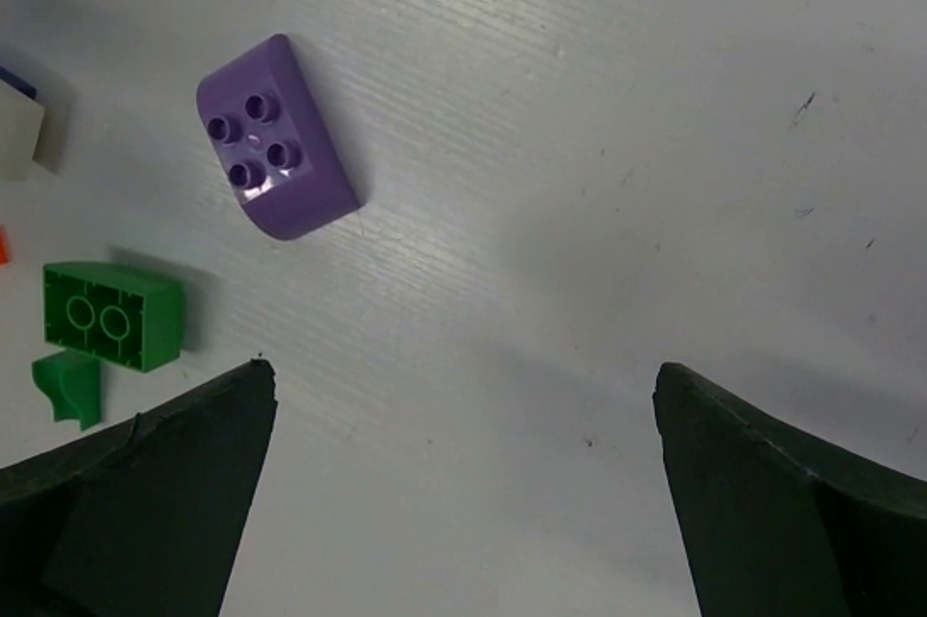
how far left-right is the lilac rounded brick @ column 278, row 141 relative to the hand left 6.0 centimetres
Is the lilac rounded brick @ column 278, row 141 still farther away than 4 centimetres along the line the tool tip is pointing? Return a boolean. true
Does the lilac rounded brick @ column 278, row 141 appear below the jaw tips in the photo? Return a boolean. false
